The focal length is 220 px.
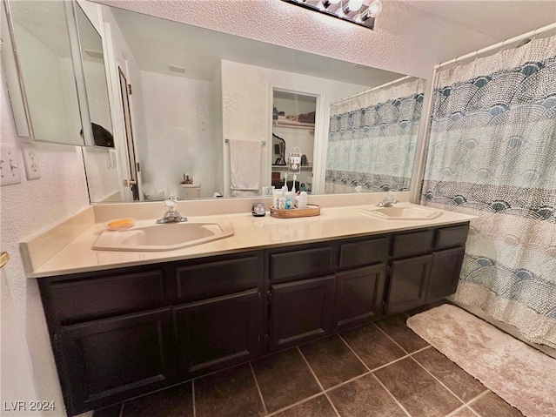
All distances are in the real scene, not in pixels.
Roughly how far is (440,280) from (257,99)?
189 centimetres

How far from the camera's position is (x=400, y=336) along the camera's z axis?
156 centimetres

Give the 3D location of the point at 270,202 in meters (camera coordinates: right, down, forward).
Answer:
(-0.06, -0.05, 1.62)

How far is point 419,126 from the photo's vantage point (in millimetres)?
2026

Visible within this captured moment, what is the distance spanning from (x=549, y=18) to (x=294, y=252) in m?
2.58

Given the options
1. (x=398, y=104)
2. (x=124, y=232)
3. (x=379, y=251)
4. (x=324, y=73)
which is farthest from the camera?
(x=398, y=104)

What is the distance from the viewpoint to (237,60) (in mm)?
1374

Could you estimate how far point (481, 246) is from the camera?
1695mm

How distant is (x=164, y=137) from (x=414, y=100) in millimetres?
2025

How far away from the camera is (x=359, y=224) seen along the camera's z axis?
4.65 feet

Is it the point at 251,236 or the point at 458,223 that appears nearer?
the point at 251,236

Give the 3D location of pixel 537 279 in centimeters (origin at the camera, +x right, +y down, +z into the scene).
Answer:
(167, 45, 143)

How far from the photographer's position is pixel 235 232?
1.19 meters

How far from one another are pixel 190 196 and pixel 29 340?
0.90 m

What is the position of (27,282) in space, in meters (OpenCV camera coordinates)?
(-0.81, 0.24, 0.72)

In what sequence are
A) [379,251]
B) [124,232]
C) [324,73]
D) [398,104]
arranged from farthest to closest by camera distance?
[398,104] → [324,73] → [379,251] → [124,232]

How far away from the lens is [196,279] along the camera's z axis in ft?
3.16

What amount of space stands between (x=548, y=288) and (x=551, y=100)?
114 cm

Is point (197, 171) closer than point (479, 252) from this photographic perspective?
Yes

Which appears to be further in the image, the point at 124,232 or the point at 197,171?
the point at 197,171

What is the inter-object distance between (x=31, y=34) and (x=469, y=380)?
2.54m

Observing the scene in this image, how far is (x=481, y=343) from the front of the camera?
1519 mm

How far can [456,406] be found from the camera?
3.69 feet
